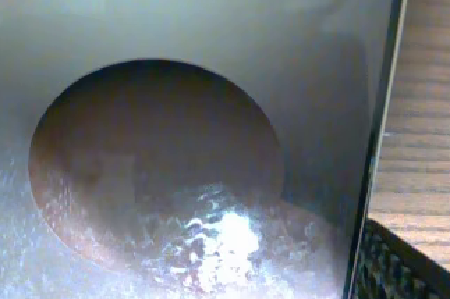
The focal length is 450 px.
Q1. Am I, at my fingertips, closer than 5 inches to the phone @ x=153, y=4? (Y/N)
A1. Y

